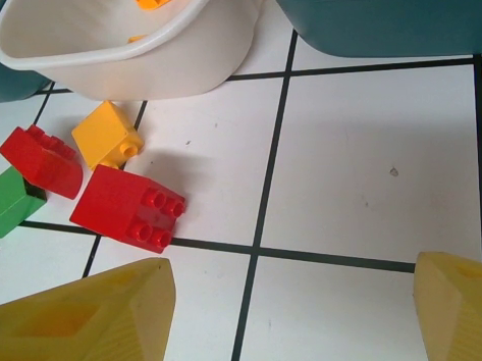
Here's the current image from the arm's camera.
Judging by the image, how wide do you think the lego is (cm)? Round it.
My estimate is 3 centimetres.
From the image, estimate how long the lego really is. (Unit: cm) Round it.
I'd put the lego at 5 centimetres.
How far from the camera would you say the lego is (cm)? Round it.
I'd say 19 centimetres.
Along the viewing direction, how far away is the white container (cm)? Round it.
31 centimetres or so.
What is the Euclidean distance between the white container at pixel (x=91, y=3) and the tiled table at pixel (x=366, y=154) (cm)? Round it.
Straight line: 24 centimetres.
